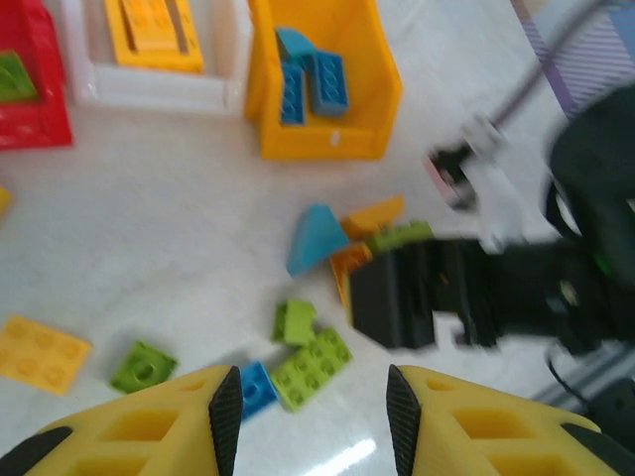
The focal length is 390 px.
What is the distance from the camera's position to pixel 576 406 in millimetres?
411

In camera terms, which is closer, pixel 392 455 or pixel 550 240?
pixel 550 240

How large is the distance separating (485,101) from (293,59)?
289mm

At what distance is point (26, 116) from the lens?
0.787ft

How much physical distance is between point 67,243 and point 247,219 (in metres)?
0.130

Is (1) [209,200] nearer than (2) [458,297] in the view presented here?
No

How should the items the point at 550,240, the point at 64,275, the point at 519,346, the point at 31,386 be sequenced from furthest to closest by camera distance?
the point at 519,346 → the point at 64,275 → the point at 31,386 → the point at 550,240

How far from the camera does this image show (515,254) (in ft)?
0.685

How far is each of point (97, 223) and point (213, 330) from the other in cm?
11.4

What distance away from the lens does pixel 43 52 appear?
0.747 feet

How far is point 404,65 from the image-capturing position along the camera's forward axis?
0.466 m

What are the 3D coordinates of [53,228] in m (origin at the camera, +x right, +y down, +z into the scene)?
(-0.178, -0.007, 0.266)

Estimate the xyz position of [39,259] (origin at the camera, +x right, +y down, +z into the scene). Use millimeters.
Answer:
(-182, 13, 257)

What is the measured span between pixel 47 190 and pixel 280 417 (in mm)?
233

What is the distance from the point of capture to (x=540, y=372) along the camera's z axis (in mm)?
405

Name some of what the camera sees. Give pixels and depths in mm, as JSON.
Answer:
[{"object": "orange-yellow bin", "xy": [323, 143], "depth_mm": 333}]

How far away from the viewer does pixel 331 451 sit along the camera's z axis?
29.5cm

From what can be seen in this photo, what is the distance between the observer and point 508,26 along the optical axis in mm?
595
